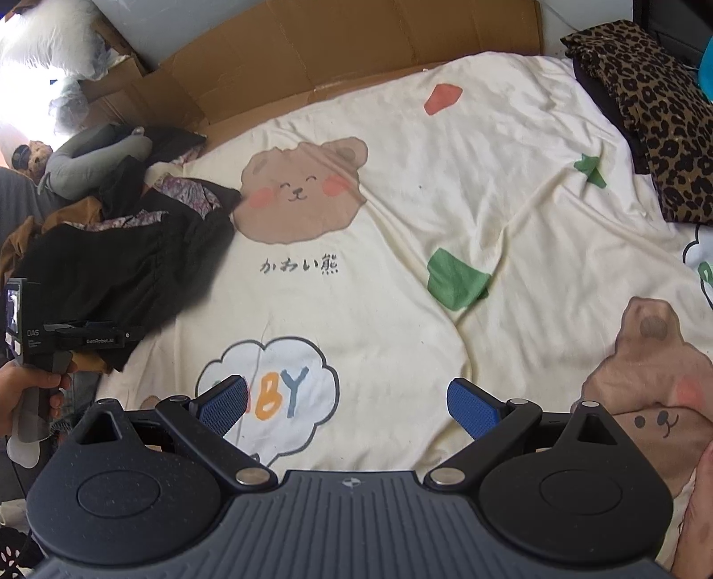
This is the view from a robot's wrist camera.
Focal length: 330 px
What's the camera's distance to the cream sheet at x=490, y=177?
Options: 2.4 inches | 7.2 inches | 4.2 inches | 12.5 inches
12.5 inches
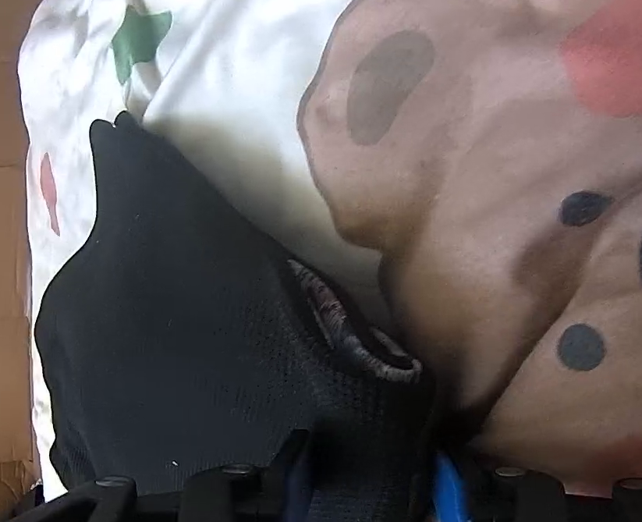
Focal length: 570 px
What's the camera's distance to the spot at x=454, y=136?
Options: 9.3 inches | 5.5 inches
5.5 inches
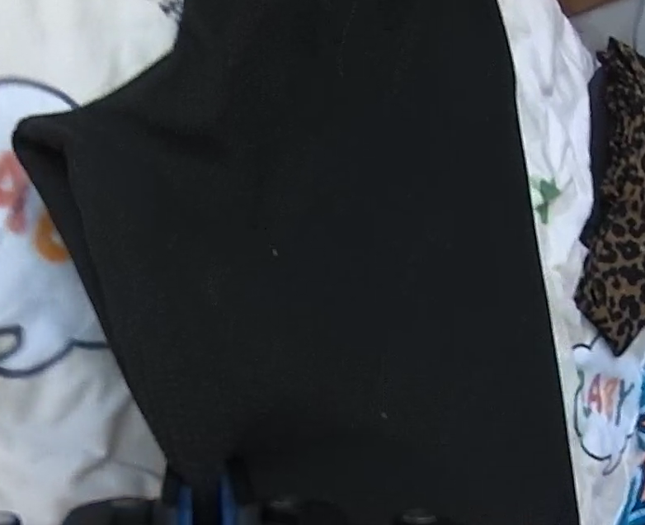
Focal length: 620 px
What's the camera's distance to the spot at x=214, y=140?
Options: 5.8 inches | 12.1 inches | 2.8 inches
12.1 inches
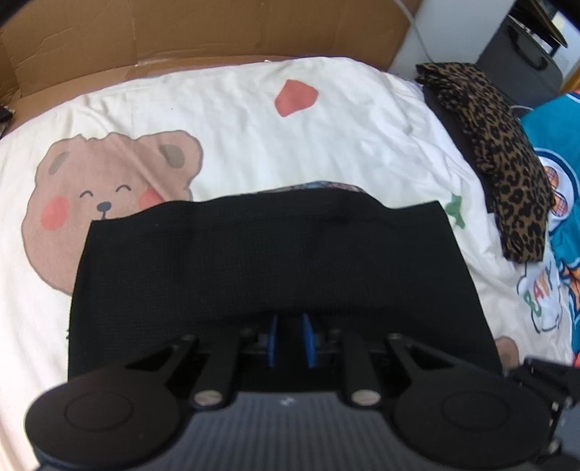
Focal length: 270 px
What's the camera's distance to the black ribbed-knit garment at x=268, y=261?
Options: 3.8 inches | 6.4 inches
6.4 inches
